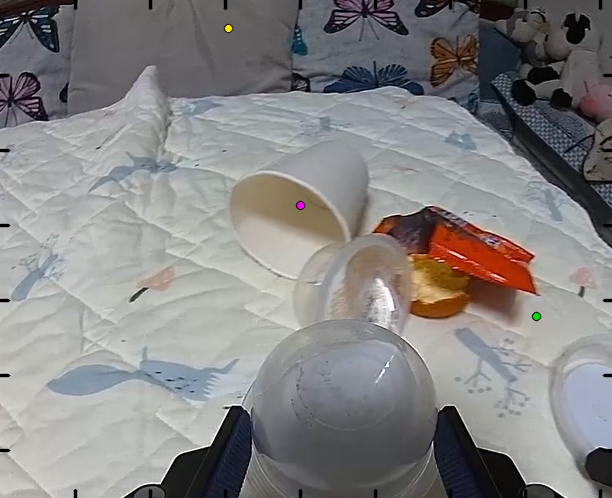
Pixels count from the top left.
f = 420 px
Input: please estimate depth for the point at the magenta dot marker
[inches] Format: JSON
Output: {"answer_in": 9}
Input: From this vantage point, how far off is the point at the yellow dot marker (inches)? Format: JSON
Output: {"answer_in": 37}
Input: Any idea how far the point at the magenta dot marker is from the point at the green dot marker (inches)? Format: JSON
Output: {"answer_in": 7}
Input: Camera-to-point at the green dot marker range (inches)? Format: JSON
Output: {"answer_in": 10}
